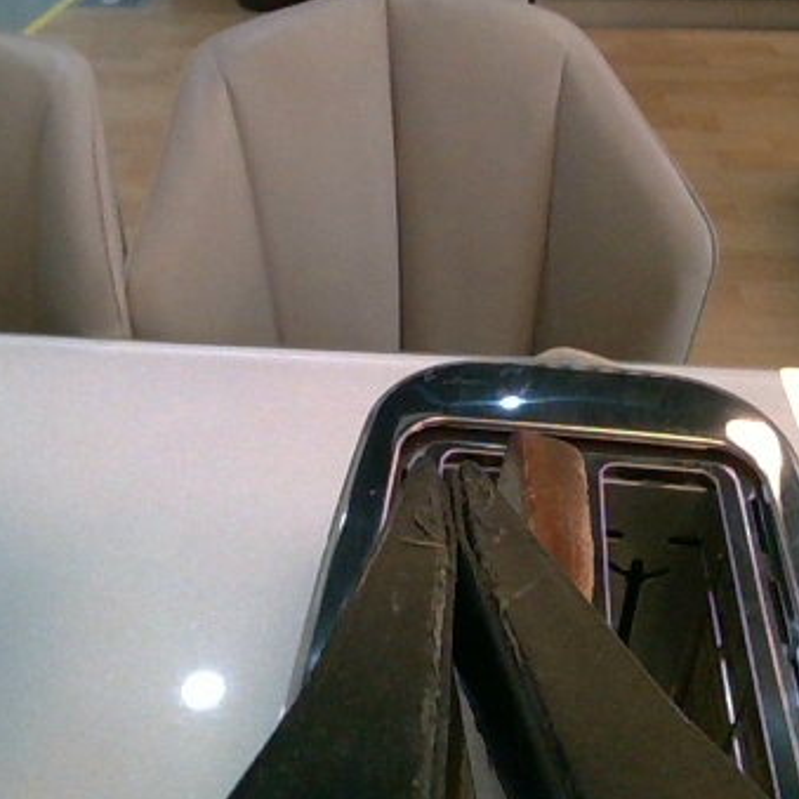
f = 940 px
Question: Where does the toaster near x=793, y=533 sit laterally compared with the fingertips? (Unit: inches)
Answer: Maybe 4.8 inches right.

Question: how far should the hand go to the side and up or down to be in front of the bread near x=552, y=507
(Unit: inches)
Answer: 1.5 inches right and 3.8 inches down should do it.

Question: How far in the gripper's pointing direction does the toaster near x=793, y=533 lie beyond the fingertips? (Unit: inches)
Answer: Around 5.3 inches to go.

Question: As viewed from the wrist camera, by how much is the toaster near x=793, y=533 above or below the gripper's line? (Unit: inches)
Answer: Go 5.5 inches down.

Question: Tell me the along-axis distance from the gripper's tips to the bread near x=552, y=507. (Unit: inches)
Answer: Estimated 3.9 inches.

